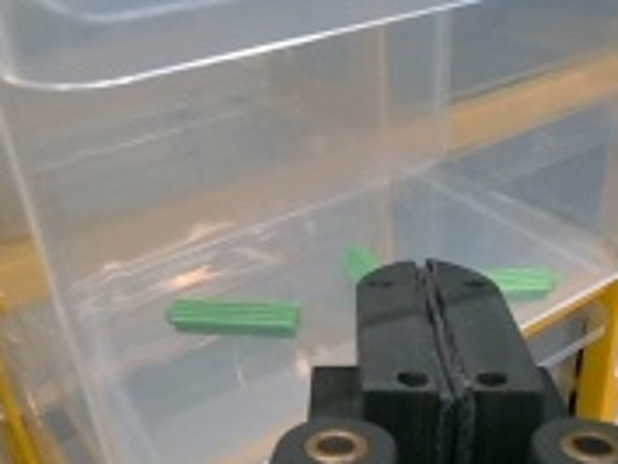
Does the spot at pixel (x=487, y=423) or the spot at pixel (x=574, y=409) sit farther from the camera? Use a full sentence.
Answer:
Of the spot at pixel (x=487, y=423) and the spot at pixel (x=574, y=409), the one farther from the camera is the spot at pixel (x=574, y=409).
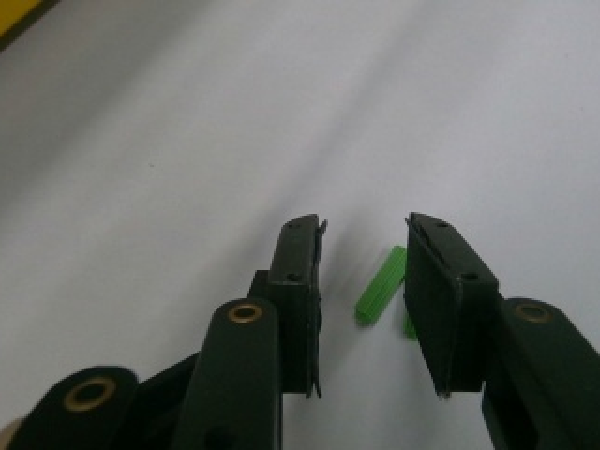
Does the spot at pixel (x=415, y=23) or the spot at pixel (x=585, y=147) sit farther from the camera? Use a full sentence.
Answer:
Of the spot at pixel (x=415, y=23) and the spot at pixel (x=585, y=147), the one farther from the camera is the spot at pixel (x=415, y=23).
